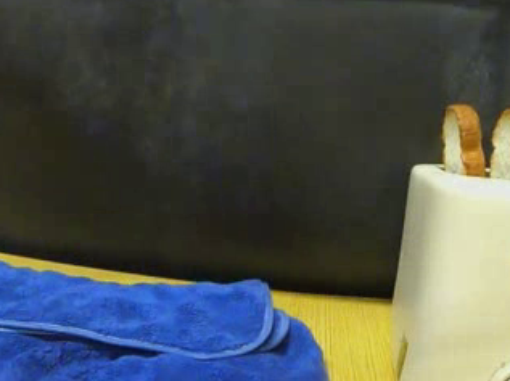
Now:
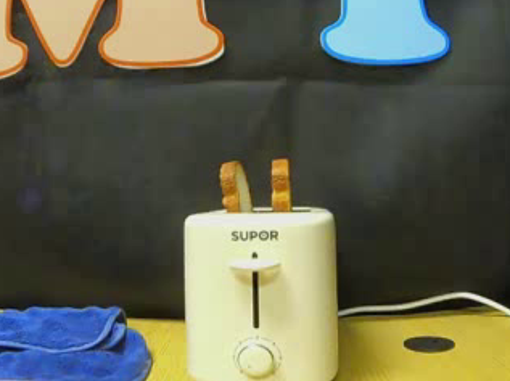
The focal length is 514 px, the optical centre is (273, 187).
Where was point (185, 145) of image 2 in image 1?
[372, 76]
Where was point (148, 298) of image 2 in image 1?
[298, 266]
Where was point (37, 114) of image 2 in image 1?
[173, 21]
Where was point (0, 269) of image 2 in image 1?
[99, 221]
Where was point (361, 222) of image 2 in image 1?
out of view
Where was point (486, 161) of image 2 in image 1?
out of view
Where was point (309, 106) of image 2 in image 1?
out of view
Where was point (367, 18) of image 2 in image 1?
out of view
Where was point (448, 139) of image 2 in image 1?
out of view
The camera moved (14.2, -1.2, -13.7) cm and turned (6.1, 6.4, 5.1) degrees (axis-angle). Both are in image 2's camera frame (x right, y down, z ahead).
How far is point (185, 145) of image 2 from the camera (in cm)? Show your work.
In image 1: (372, 76)
Lens distortion: too large to triangulate
Depth by eye ≈ 63.3 cm
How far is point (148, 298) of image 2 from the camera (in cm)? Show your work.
In image 1: (298, 266)
Lens distortion: too large to triangulate
Depth by eye ≈ 66.9 cm
